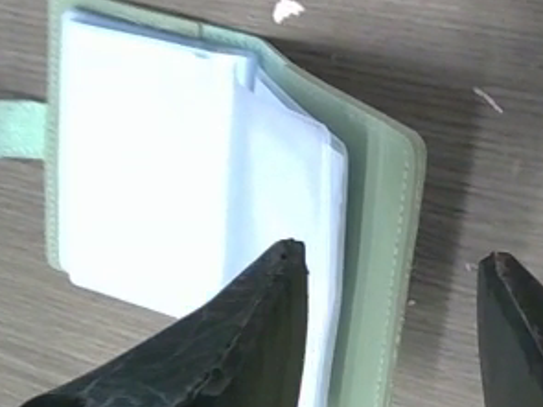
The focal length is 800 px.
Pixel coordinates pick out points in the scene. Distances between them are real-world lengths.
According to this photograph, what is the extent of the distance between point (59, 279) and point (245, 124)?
11.8 cm

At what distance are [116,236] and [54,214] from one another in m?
0.030

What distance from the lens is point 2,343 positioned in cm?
35.1

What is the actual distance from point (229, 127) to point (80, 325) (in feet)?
0.392

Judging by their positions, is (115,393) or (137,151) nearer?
(115,393)

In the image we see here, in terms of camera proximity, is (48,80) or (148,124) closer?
(148,124)

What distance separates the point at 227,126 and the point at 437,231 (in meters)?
0.071

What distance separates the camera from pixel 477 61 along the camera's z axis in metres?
0.210

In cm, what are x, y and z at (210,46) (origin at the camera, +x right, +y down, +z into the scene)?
(-1.7, -4.7, 24.4)

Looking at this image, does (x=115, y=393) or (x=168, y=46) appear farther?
(x=168, y=46)

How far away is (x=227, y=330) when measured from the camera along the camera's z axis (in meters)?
0.103

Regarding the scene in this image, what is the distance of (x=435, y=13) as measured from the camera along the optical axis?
0.212 m

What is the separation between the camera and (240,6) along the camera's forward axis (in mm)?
241

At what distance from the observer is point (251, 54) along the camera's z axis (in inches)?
9.45

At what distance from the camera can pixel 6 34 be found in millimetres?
291

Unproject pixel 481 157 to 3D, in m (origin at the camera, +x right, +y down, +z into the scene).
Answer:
(0.059, -0.013, 0.219)

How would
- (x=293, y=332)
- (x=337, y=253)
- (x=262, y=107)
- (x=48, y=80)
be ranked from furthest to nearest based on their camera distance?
1. (x=48, y=80)
2. (x=262, y=107)
3. (x=337, y=253)
4. (x=293, y=332)

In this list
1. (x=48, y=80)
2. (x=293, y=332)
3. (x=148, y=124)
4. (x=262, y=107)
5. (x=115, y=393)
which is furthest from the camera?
(x=48, y=80)

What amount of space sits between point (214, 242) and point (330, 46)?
76 mm

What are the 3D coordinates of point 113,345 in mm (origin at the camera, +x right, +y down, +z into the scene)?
(-58, 54, 319)

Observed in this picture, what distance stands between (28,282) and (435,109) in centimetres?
18.6

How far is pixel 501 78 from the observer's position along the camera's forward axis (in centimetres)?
20.9

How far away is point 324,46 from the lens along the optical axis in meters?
0.232
